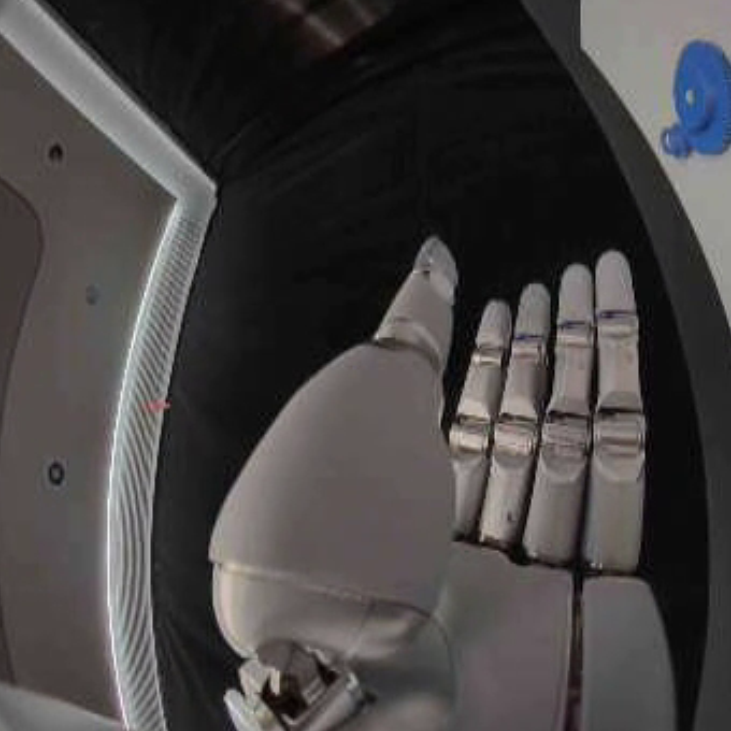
the spot at pixel 201,271 depth estimate: 1551 mm
the spot at pixel 304,192 depth estimate: 1172 mm
the spot at pixel 635,233 depth estimate: 463 mm
the spot at pixel 302,244 depth estimate: 1070 mm
the spot at pixel 360,63 depth estimate: 1119 mm
the spot at pixel 658,570 depth estimate: 279 mm
lens-to-spot at pixel 263,134 distance: 1480 mm
spatial distance the spot at pixel 360,63 to the spot at pixel 302,244: 805 mm
